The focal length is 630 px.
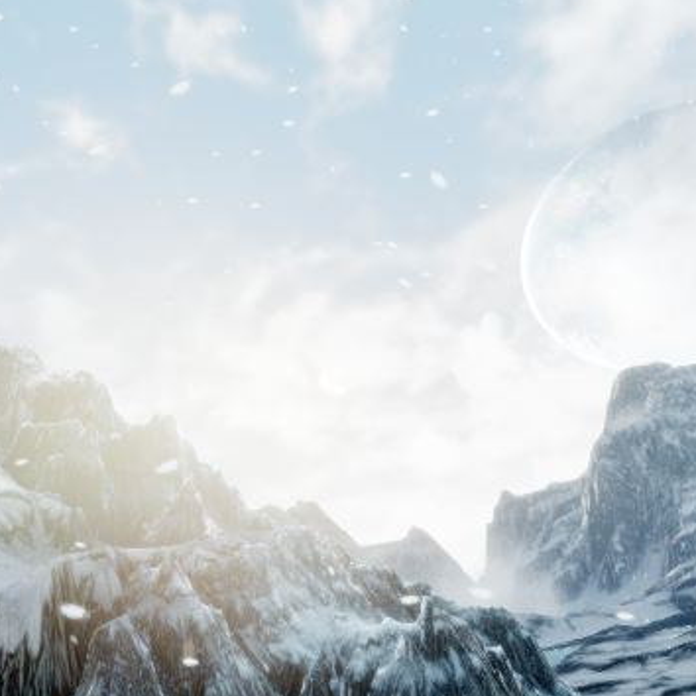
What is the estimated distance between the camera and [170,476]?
26774 mm

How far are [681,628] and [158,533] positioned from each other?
136 feet

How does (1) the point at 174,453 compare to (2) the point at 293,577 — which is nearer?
(2) the point at 293,577

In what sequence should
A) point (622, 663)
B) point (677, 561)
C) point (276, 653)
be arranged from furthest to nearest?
point (677, 561) → point (622, 663) → point (276, 653)

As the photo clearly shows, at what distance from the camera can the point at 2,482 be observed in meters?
21.9

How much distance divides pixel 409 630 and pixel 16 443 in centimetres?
2393

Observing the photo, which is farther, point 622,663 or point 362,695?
point 622,663

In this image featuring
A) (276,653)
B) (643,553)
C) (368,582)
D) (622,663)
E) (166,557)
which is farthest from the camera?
(643,553)

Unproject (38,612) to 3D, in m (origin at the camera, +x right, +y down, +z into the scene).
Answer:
(-4.03, 3.45, 7.44)

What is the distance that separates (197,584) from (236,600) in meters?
0.72

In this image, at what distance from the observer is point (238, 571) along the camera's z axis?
31.4 feet

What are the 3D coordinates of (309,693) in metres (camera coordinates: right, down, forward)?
(-0.52, 4.38, 7.58)

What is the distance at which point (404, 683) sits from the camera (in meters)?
7.00

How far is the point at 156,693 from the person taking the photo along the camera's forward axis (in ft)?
22.5

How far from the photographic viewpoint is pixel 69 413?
2879cm

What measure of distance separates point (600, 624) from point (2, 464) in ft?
165

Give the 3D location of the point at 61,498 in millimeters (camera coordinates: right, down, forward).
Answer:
(-10930, 5779, 22275)

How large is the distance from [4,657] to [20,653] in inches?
8.0

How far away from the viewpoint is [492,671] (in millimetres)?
7347

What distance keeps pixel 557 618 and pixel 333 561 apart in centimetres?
5413

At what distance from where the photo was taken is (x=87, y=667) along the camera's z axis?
23.4 feet

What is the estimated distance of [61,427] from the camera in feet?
86.9

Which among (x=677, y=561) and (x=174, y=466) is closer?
(x=174, y=466)
